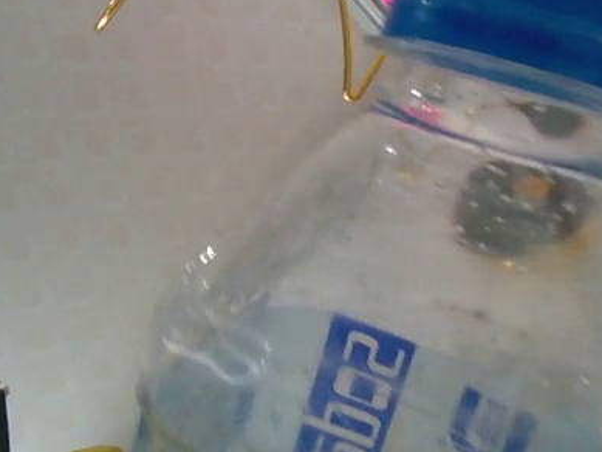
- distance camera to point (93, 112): 26.0 inches
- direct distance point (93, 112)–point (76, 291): 7.5 inches
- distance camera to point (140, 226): 27.3 inches
